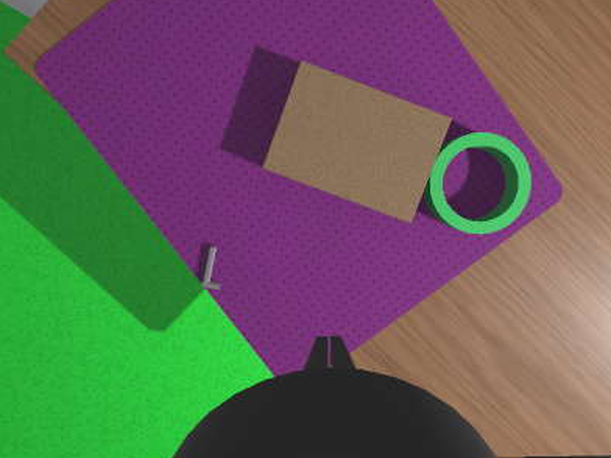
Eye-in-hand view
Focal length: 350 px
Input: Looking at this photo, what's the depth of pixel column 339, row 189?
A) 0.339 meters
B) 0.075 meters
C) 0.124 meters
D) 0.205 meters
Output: A
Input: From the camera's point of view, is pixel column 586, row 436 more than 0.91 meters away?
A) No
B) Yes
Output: A
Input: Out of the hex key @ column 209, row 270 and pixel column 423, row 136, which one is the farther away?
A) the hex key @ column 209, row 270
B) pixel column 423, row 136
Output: A
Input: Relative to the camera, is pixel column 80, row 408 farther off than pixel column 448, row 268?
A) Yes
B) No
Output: A
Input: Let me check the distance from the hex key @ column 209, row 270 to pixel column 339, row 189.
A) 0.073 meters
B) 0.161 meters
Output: B
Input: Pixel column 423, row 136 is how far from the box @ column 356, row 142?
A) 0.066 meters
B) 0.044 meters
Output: A
